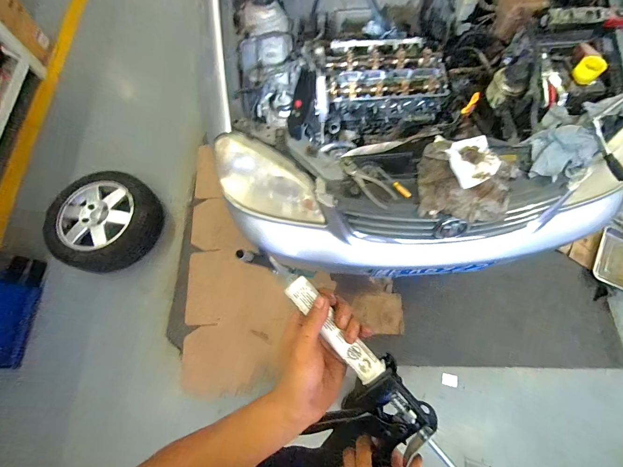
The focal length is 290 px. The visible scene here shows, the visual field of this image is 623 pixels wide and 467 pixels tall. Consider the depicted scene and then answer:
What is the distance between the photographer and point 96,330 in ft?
5.08

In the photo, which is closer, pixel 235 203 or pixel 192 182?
pixel 235 203

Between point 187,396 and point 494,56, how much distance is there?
2.14 m

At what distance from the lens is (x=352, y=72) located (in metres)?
1.05

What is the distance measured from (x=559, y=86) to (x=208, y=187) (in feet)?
5.56

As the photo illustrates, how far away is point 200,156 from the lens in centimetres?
183.3

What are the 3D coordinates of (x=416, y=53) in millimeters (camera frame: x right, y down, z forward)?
(395, -683, 1091)

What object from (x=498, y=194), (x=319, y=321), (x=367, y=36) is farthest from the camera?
(x=367, y=36)

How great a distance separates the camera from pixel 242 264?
168.4 centimetres

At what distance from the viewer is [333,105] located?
1006 mm

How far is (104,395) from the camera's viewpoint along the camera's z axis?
4.770ft

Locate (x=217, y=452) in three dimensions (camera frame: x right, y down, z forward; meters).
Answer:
(-0.106, 0.247, 0.326)

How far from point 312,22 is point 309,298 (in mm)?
1330

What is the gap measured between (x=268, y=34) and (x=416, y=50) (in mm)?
561

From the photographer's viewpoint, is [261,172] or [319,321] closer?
[319,321]

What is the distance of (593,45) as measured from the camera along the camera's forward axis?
3.228 ft

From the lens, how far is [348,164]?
883 mm

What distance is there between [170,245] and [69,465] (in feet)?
3.60

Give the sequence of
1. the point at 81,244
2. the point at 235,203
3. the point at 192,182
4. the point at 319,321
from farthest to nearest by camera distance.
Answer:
the point at 192,182, the point at 81,244, the point at 235,203, the point at 319,321

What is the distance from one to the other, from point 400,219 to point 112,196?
154.8cm

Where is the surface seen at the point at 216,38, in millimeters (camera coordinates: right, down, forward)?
(-312, -644, 949)

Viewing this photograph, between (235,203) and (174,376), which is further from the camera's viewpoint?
(174,376)

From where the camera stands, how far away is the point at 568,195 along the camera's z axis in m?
0.91
